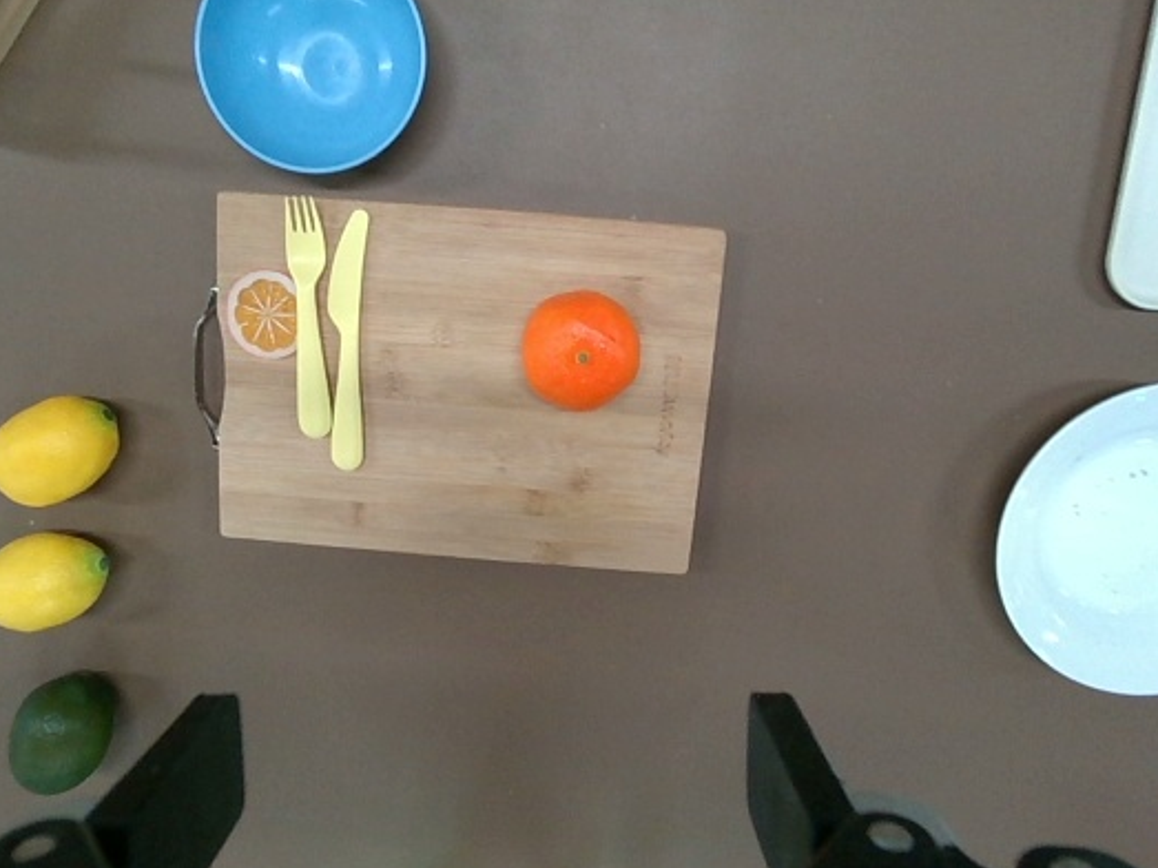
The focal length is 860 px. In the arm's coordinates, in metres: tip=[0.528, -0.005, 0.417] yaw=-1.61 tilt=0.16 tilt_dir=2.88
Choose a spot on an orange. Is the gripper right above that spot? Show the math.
Orange: pixel (583, 353)
Spot straight below the gripper: (555, 345)
Offset right in the image: about 0.016 m
Offset up in the image: about -0.005 m
Image right, in the arm's axes = (cos(yaw), sin(yaw)) = (cos(-1.61), sin(-1.61)) = (-0.039, -0.999)
Image up, in the arm's axes = (-sin(yaw), cos(yaw)) = (0.999, -0.039)
Move = offset right * image right + offset up * image up = 0.016 * (-0.039, -0.999) + (-0.005) * (0.999, -0.039) = (-0.006, -0.016) m
Target = tip + move = (0.528, -0.005) + (-0.006, -0.016) = (0.522, -0.021) m
Length of the move = sqrt((-0.006)^2 + (-0.016)^2) = 0.017 m
Lined up (within 0.02 m)? 0.017 < 0.02, so yes
